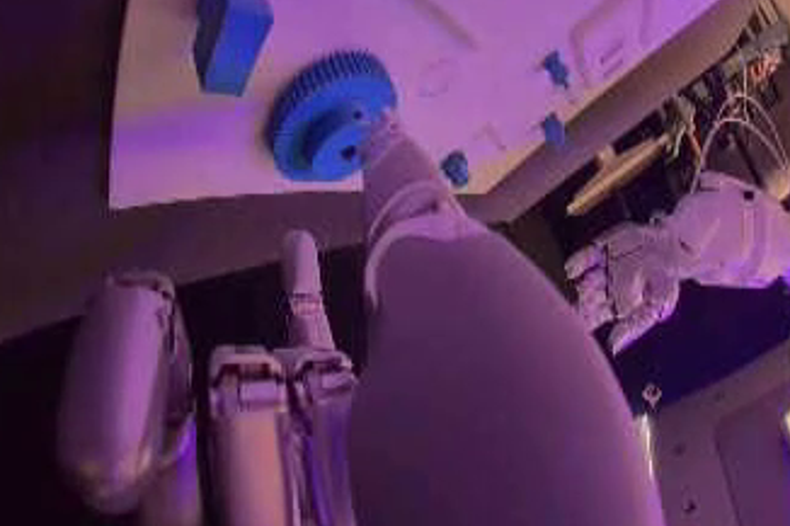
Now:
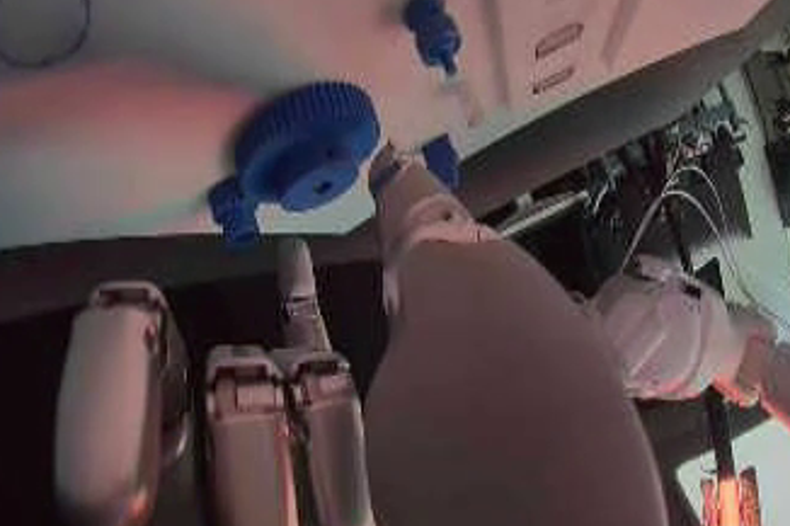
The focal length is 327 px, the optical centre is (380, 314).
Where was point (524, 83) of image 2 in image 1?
[597, 74]
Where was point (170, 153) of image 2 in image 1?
[438, 138]
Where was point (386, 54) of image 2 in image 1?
[532, 80]
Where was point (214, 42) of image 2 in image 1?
[477, 87]
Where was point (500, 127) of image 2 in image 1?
[585, 100]
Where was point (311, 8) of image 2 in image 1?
[511, 70]
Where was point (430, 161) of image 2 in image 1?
[547, 131]
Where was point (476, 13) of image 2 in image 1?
[571, 53]
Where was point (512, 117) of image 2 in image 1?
[591, 93]
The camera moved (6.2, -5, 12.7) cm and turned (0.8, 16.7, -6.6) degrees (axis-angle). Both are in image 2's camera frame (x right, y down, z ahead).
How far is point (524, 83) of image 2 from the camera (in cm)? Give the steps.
Match in image 1: (597, 74)
Lens distortion: too large to triangulate
Depth by eye: about 14.5 cm
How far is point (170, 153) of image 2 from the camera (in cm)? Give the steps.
Match in image 1: (438, 138)
Lens distortion: too large to triangulate
Depth by eye: about 9.6 cm
